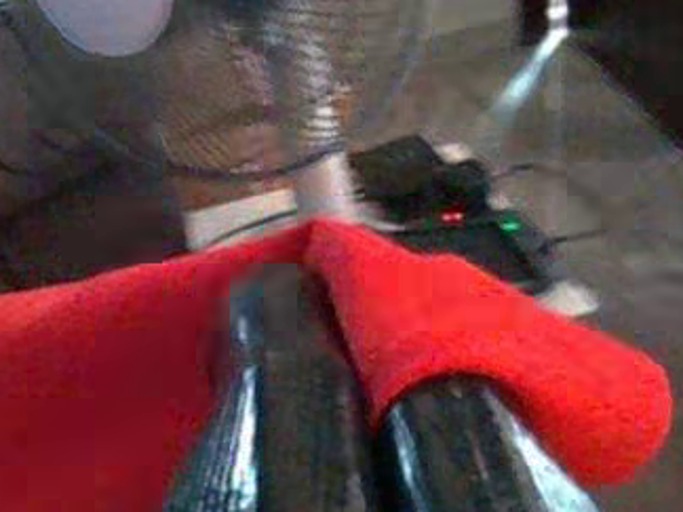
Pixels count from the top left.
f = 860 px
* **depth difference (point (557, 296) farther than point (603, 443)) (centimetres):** 68.4
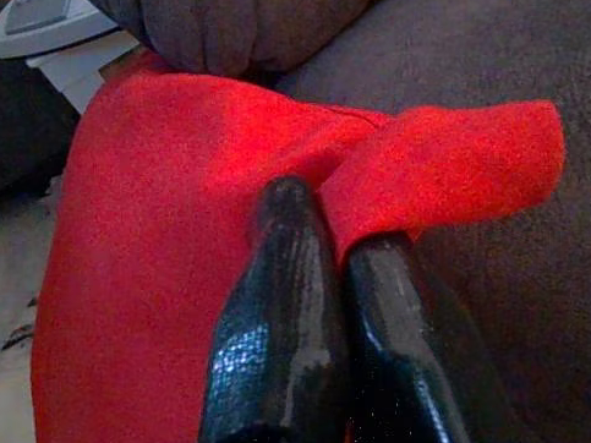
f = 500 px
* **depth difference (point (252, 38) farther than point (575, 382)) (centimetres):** 10.5
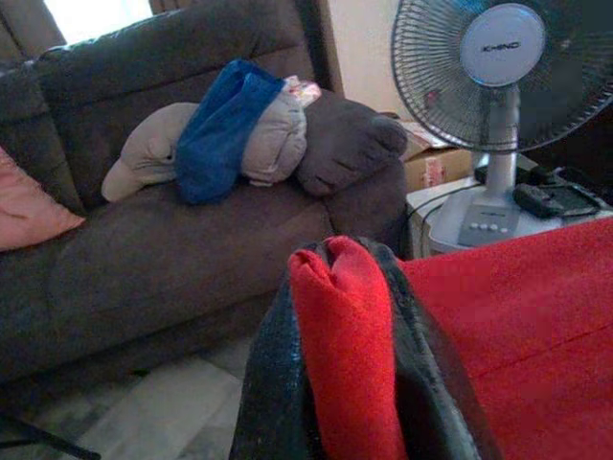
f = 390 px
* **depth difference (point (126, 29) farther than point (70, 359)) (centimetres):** 30.9
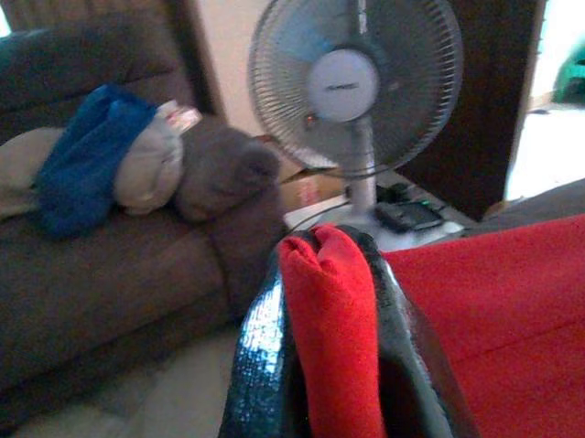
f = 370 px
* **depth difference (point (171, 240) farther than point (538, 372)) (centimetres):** 77.5
